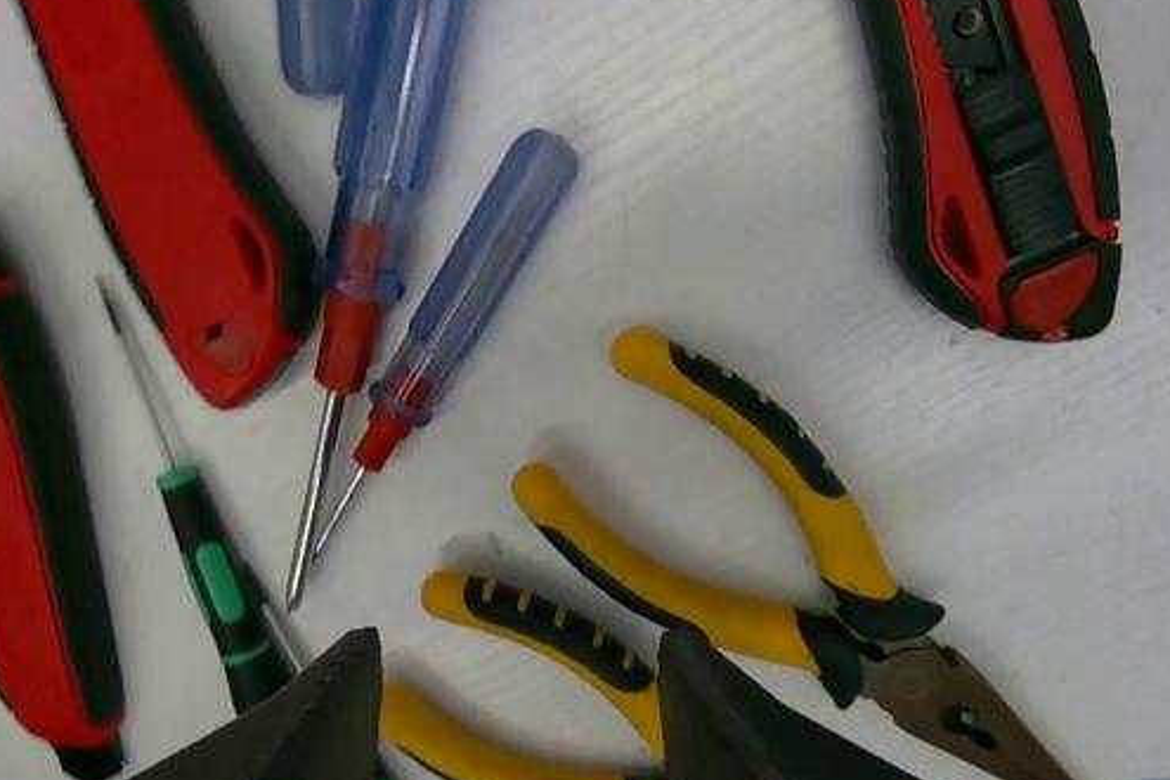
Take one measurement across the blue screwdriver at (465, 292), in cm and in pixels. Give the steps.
True size: about 11.4 cm
Endpoints: (314, 547), (558, 137)
Size in the image = sqrt((558 - 314)^2 + (547 - 137)^2) = 477 px
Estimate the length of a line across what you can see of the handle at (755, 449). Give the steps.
True size: about 9.3 cm
Endpoints: (647, 329), (922, 634)
Size in the image = sqrt((922 - 647)^2 + (634 - 329)^2) = 411 px
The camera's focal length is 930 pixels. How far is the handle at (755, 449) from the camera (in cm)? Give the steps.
Distance = focal length * true size / size in the image = 930 * 9.3 / 411 = 21.0 cm
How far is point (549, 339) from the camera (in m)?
0.212
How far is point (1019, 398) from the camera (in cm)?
20.1
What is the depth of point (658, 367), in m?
0.198
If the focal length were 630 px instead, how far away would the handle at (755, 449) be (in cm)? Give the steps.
Distance = focal length * true size / size in the image = 630 * 9.3 / 411 = 14.3 cm
